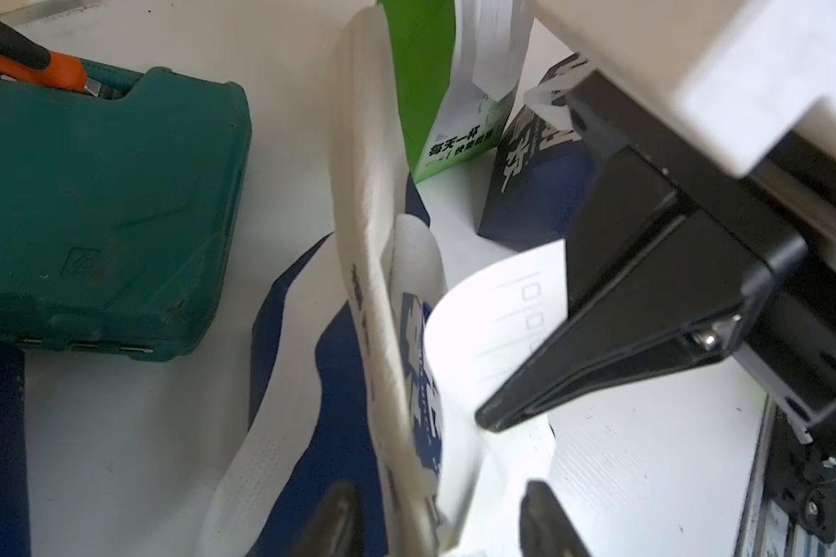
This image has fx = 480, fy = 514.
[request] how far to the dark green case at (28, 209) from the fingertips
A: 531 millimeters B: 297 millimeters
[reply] B
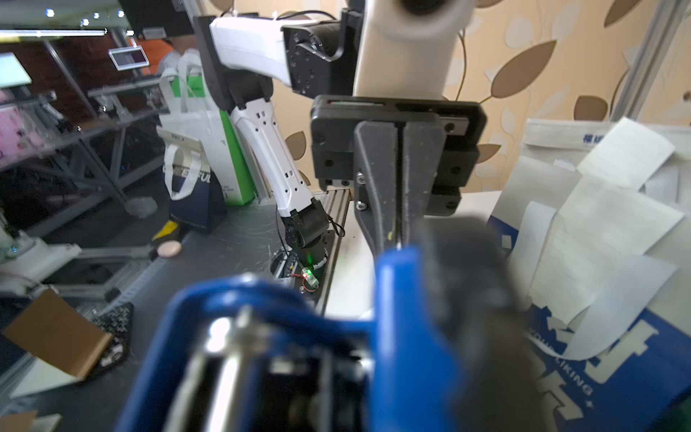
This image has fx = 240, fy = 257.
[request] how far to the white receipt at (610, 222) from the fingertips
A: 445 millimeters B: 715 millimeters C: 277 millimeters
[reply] C
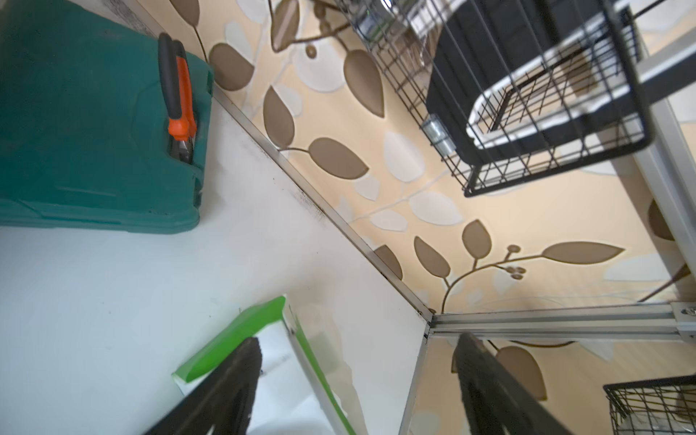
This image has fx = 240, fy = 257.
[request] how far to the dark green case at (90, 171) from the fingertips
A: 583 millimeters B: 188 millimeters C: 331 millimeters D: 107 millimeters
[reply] C
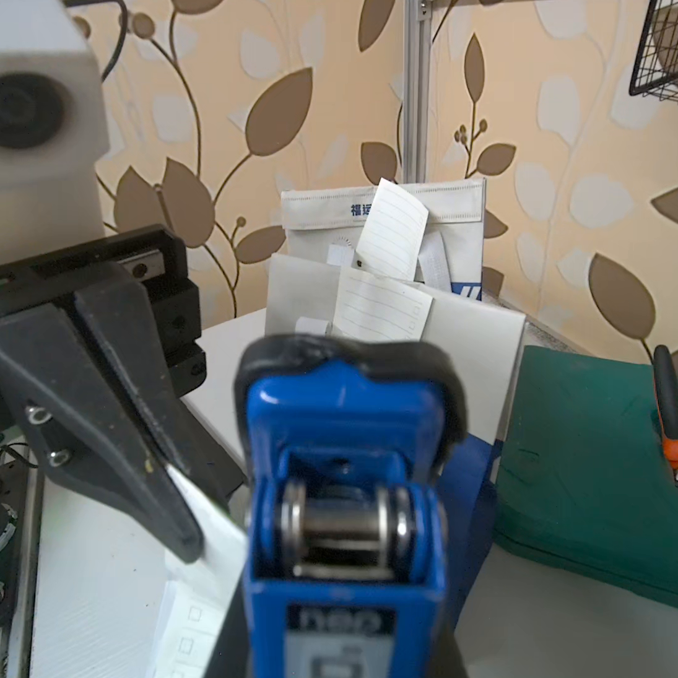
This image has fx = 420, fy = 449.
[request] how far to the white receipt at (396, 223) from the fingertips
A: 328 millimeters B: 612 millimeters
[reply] A
